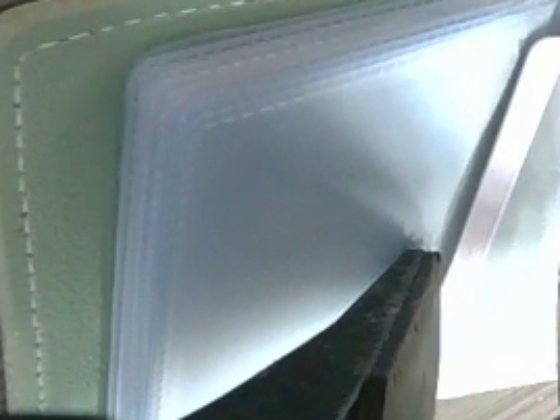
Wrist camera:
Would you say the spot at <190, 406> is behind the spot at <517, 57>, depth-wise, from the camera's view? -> yes
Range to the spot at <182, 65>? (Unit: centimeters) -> ~10.5 cm
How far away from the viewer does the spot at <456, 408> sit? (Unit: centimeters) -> ~23.5 cm
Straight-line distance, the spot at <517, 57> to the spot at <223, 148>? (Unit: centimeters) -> ~4.4 cm
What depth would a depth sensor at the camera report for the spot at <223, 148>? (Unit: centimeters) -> ~11.5 cm
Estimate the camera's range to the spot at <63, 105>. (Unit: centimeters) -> ~10.4 cm
